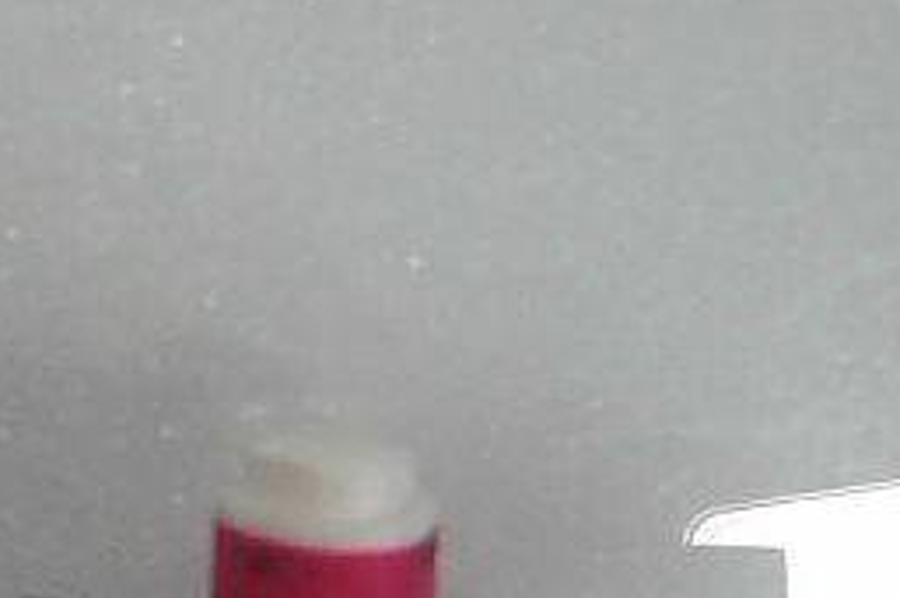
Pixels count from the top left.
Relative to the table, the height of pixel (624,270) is 0.0 inches.
